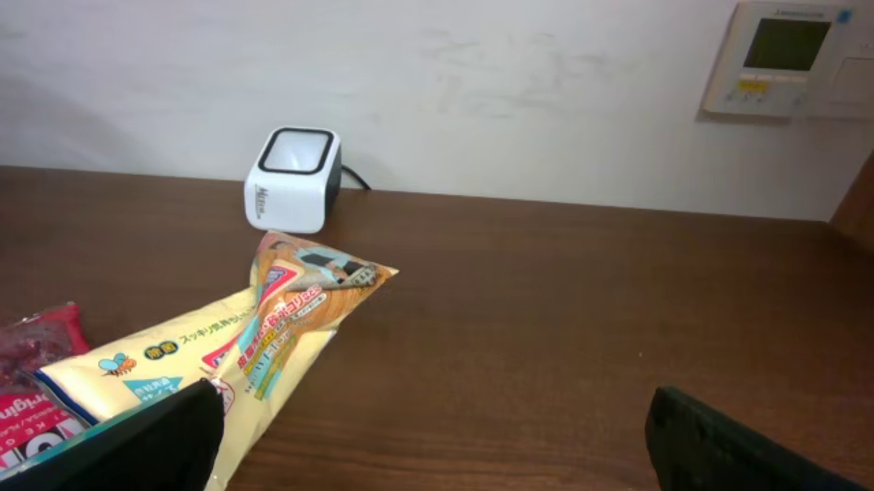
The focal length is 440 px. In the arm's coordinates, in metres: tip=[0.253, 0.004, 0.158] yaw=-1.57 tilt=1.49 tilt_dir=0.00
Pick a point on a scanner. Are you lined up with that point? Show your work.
Scanner: pixel (291, 180)
Spot straight below the gripper: below the image
Gap right in the image ≈ -0.150 m
Gap up in the image ≈ 0.384 m
Image right, in the arm's axes = (cos(yaw), sin(yaw)) = (cos(-1.57), sin(-1.57)) = (0.001, -1.000)
Image up, in the arm's axes = (-sin(yaw), cos(yaw)) = (1.000, 0.001)
Move = gap right × image right + gap up × image up = -0.150 × (0.001, -1.000) + 0.384 × (1.000, 0.001) = (0.384, 0.150) m
New position = tip + move = (0.253, 0.004) + (0.384, 0.150) = (0.637, 0.154) m
Distance to move = √(0.384² + 0.150²) = 0.412 m
Lined up (within 0.02 m)? 0.412 ≥ 0.02, so no
